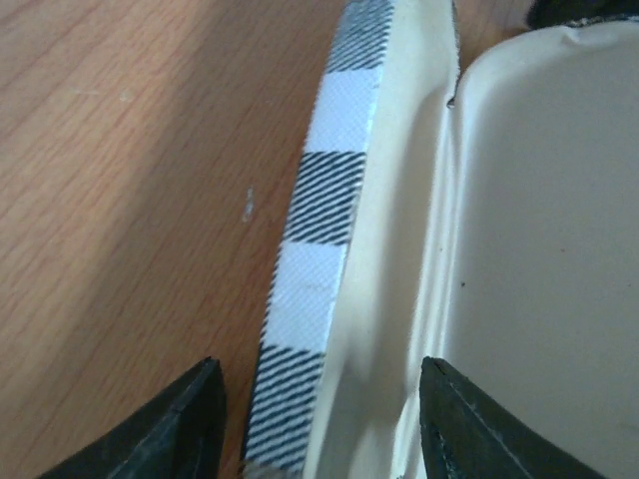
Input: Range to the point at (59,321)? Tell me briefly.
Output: Looking through the camera, the point at (59,321) is about 9.2cm away.
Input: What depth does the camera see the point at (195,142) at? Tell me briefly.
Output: From the viewpoint of this photo, the point at (195,142) is 10.9cm away.
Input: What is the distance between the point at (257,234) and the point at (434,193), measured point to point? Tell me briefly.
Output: As the crow flies, the point at (257,234) to the point at (434,193) is 5.5cm.
